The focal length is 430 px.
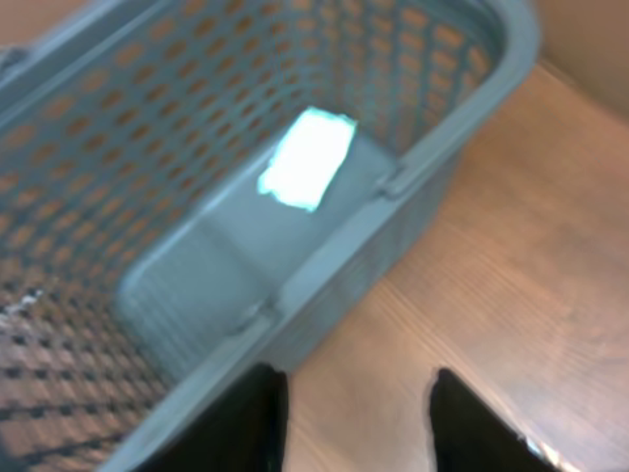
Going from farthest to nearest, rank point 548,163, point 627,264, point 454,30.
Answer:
point 548,163
point 627,264
point 454,30

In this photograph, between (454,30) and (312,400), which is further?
(312,400)

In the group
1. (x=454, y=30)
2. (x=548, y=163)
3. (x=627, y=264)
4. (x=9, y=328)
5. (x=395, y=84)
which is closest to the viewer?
(x=454, y=30)

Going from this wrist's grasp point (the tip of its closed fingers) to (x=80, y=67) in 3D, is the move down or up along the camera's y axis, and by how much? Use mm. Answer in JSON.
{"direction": "up", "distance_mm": 166}

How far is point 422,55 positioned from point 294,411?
0.37 m

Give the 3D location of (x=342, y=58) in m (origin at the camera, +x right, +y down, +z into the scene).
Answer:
(0.030, -0.185, 0.442)

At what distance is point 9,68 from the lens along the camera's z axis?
1.083 feet

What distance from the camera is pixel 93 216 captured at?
1.444 feet

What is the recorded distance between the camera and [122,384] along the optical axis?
15.67 inches

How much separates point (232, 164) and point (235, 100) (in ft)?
0.28

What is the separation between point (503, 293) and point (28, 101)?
47.6cm

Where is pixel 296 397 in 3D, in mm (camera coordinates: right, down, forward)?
(-18, 175, 463)

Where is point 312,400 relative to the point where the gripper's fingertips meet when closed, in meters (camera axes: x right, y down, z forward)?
(-0.010, 0.143, 0.364)

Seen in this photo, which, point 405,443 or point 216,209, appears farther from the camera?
point 216,209

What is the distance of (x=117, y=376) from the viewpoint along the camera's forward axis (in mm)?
402

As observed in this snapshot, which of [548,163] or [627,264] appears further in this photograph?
[548,163]

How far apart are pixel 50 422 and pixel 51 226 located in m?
0.19

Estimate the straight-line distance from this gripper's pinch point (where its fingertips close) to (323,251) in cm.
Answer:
13.5

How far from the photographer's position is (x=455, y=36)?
0.31 metres

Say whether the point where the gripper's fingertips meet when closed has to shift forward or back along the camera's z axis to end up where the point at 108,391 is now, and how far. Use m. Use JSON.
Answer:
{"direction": "forward", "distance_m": 0.277}

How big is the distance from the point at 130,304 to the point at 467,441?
0.50 m

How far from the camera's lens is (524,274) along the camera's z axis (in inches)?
18.37

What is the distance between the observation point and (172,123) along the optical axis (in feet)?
1.43

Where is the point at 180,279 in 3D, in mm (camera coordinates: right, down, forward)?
(-154, 51, 512)

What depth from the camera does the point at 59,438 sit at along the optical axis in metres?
0.29

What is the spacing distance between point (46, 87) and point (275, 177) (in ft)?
0.81

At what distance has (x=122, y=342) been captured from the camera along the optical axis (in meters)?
0.46
